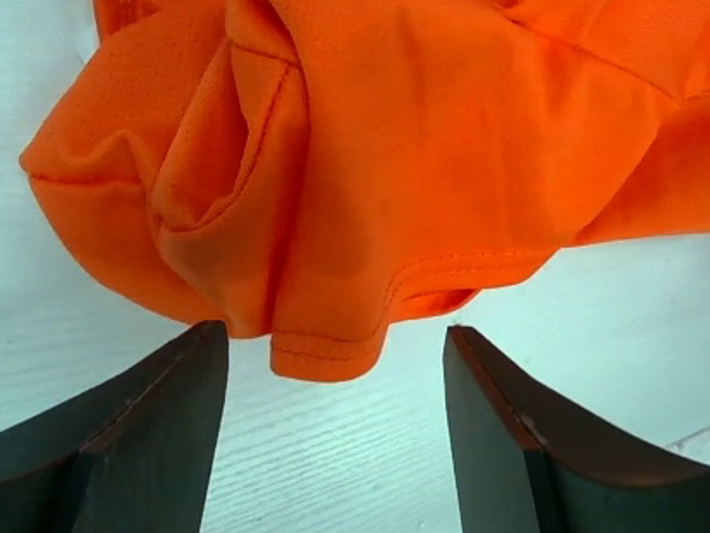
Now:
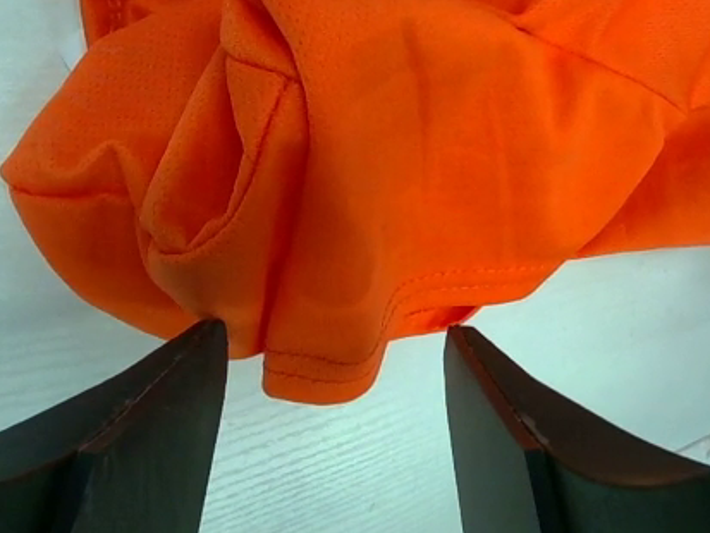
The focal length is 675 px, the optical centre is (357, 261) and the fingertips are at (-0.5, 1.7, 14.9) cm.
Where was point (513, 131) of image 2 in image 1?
[506, 119]
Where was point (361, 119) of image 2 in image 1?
[360, 104]
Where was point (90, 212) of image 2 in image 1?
[104, 198]
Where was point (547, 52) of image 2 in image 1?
[539, 42]
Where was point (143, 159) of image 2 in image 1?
[154, 146]
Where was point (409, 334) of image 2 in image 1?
[410, 317]
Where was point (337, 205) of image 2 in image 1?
[338, 186]
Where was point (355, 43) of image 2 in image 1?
[352, 32]
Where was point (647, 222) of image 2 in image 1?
[643, 210]
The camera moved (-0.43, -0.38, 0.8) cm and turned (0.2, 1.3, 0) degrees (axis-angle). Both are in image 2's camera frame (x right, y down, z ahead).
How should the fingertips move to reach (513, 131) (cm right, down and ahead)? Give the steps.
In image 1: (506, 119)
Lens distortion: small
With the camera's turn undone = (506, 119) rotated by (-0.2, -1.3, 0) degrees = (490, 122)
Shift in x = 490 − 513 = -23 px
Pixels from centre = 490 − 357 = 133 px
Depth = (focal length × move right − pixels from centre × move ahead) ÷ shift = (675 × (-0.43) − 133 × 0.8) ÷ (-23) = (-290.25 − 106.4) ÷ (-23) = -396.65 ÷ (-23) = 17.2 cm
Right of the camera = (x − centre x) × depth ÷ focal length = (513 − 357) × 17.2 ÷ 675 = 4.0 cm
Down from the camera = (y − centre y) × depth ÷ focal length = (131 − 261) × 17.2 ÷ 675 = -3.3 cm
From the fingertips = (right, down, depth) − fingertips = (4.0, -3.3, 17.2) − (-0.5, 1.7, 14.9) = (4.5, -5.0, 2.3) cm
If I closed now, would that point be between the fingertips? no
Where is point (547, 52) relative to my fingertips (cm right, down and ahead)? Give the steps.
In image 1: (539, 42)
Lens distortion: small
With the camera's turn undone = (539, 42) rotated by (-0.2, -1.3, 0) degrees = (522, 46)
Shift in x = 522 − 547 = -25 px
Pixels from centre = 522 − 357 = 165 px
Depth = (focal length × move right − pixels from centre × move ahead) ÷ shift = (675 × (-0.43) − 165 × 0.8) ÷ (-25) = (-290.25 − 132) ÷ (-25) = -422.25 ÷ (-25) = 16.9 cm
Right of the camera = (x − centre x) × depth ÷ focal length = (547 − 357) × 16.9 ÷ 675 = 4.8 cm
Down from the camera = (y − centre y) × depth ÷ focal length = (52 − 261) × 16.9 ÷ 675 = -5.2 cm
From the fingertips = (right, down, depth) − fingertips = (4.8, -5.2, 16.9) − (-0.5, 1.7, 14.9) = (5.3, -6.9, 2.0) cm
If I closed now, would that point be between the fingertips? no
